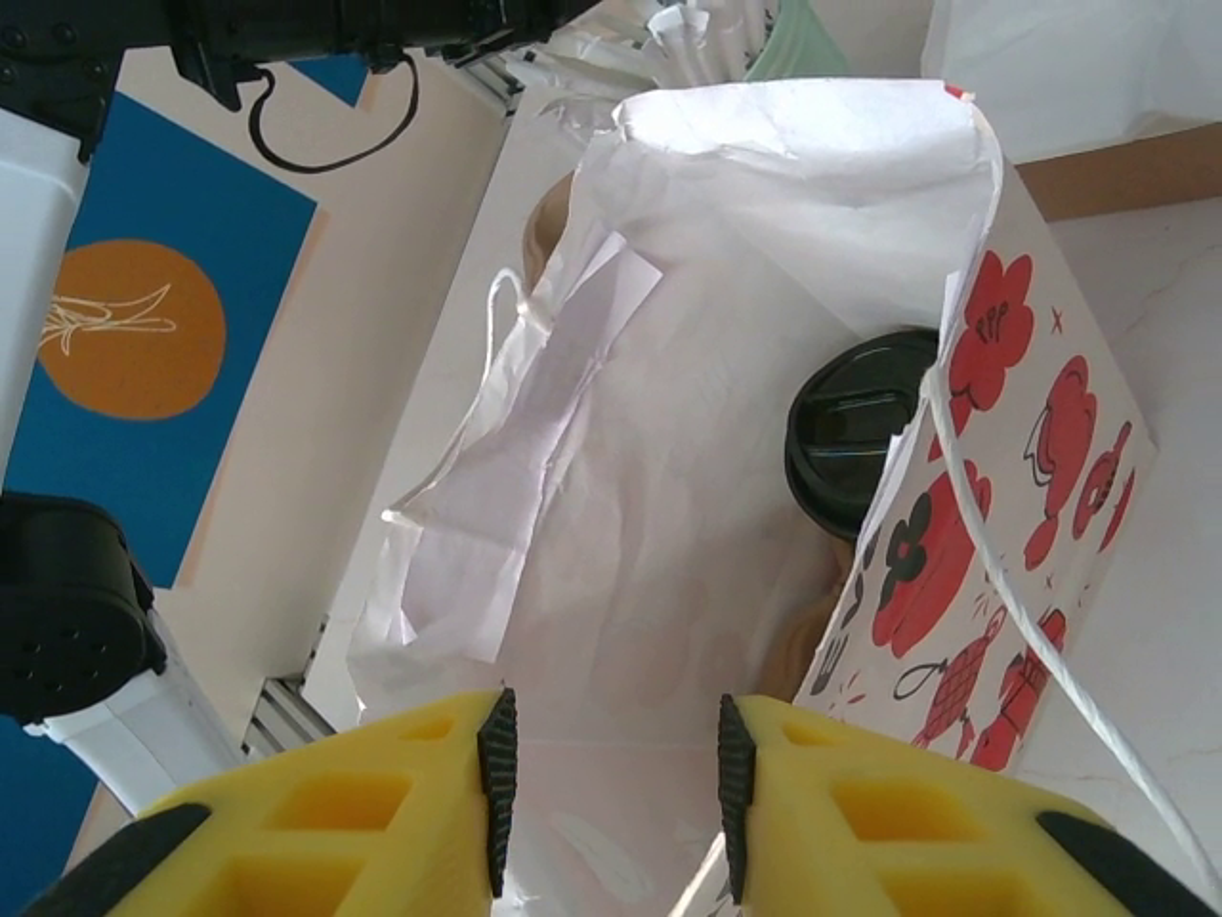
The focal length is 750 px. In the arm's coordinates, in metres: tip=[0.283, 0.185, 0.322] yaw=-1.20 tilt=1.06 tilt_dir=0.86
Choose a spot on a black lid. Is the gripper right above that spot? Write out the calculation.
Black lid: at (862, 434)
Where the gripper would land: (1099, 770)
Offset right in the image ≈ -0.033 m
Offset up in the image ≈ 0.118 m
Image right, in the arm's axes = (cos(yaw), sin(yaw)) = (cos(-1.20), sin(-1.20)) = (0.362, -0.932)
Image up, in the arm's axes = (-sin(yaw), cos(yaw)) = (0.932, 0.362)
Move = offset right × image right + offset up × image up = -0.033 × (0.362, -0.932) + 0.118 × (0.932, 0.362) = (0.098, 0.073) m
New position = tip + move = (0.283, 0.185) + (0.098, 0.073) = (0.381, 0.258) m
Length of the move = √(0.098² + 0.073²) = 0.122 m
Lined up (within 0.02 m)? 0.122 ≥ 0.02, so no
